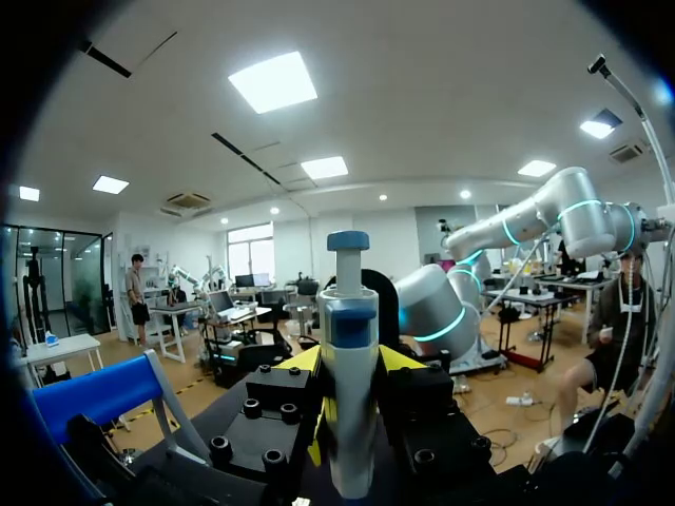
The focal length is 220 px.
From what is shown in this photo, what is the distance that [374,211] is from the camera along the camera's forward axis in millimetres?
5385

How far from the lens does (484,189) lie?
390.3 centimetres

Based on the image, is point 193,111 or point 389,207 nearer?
point 193,111

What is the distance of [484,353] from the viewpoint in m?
1.910

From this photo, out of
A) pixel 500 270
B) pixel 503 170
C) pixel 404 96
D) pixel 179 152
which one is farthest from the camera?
pixel 500 270

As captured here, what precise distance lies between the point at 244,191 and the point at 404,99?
10.050ft

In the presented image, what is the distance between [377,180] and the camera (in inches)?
147.81

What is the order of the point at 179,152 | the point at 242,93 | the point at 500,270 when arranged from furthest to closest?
the point at 500,270, the point at 179,152, the point at 242,93

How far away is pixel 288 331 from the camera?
12.121 feet

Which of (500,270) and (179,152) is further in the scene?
(500,270)

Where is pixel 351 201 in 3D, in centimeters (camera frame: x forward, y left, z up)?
(470.3, -7.6, 133.0)

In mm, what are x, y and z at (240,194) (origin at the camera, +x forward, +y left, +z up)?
(3688, 1993, 1287)

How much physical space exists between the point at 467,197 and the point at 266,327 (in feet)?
17.408

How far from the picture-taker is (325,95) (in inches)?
61.60

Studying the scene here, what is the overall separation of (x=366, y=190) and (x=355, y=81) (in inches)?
103.80

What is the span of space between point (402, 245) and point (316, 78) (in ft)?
14.510

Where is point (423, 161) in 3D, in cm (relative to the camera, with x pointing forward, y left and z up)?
(304.5, -115.1, 156.0)

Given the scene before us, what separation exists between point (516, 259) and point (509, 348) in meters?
2.066

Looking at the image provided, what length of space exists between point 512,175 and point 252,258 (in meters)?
6.355

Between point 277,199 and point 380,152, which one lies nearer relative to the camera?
point 380,152

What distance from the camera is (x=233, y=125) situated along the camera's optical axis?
1.718 metres

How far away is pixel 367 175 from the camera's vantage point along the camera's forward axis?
3.577 meters

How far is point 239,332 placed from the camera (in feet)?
9.614
